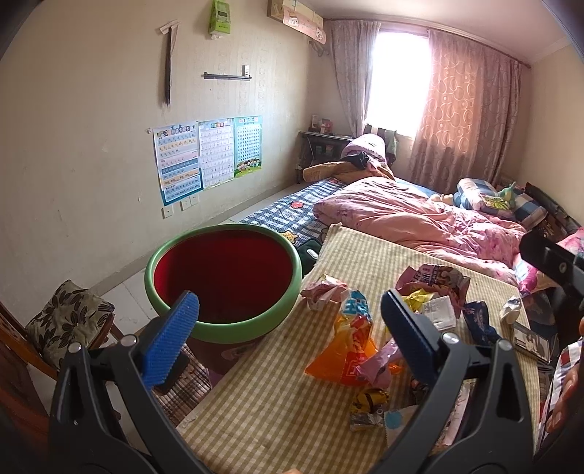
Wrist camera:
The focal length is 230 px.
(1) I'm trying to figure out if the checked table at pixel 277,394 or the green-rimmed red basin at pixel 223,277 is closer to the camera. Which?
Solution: checked table
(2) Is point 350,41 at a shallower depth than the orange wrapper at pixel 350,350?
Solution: nope
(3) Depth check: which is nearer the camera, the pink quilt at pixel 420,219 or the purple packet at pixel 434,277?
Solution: purple packet
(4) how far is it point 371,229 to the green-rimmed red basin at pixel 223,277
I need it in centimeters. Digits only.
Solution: 75.7
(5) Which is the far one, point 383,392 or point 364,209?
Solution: point 364,209
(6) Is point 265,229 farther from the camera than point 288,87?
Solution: nope
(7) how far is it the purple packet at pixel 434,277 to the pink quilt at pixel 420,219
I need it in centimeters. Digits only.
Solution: 77.8
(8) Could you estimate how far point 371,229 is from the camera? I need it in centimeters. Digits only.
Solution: 98.8
